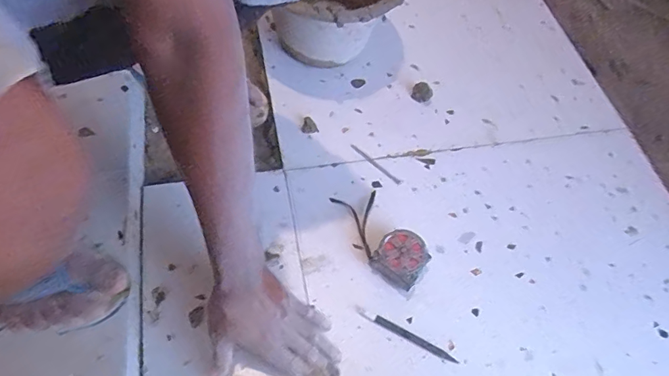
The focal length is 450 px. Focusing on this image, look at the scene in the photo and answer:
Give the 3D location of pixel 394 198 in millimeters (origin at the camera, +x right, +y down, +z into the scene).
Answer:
(89, 16, 674)

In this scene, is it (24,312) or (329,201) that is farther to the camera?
(329,201)

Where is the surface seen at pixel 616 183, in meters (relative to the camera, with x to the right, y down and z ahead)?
(0.434, -0.008, 0.697)

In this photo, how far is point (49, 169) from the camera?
188 mm

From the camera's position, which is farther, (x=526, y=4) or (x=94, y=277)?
(x=526, y=4)

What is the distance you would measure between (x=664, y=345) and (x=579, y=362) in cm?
11.9

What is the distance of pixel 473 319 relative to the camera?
1.919 feet

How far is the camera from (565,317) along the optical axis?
1.935 ft

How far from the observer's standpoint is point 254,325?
1.590ft

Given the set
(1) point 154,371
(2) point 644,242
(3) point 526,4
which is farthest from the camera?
(3) point 526,4

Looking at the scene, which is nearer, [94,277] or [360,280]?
[94,277]

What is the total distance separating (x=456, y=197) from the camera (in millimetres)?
682

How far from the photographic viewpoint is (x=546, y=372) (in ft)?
1.795

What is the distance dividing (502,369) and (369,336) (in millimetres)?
166

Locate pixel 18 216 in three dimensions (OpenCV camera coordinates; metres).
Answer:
(-0.123, 0.011, 0.176)

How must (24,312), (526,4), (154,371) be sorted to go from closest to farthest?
(24,312)
(154,371)
(526,4)

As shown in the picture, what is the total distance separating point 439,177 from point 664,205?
33.6 cm

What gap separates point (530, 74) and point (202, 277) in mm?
673

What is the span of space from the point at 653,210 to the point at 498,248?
0.251 metres

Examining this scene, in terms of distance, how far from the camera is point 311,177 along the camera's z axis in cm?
68.1

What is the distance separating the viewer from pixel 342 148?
2.349 feet

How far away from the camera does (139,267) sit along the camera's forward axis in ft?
1.895

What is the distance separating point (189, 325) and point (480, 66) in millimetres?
720
